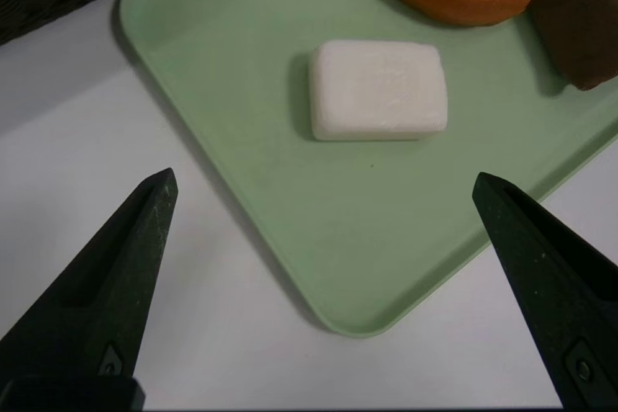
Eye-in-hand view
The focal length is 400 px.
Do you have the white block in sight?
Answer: Yes
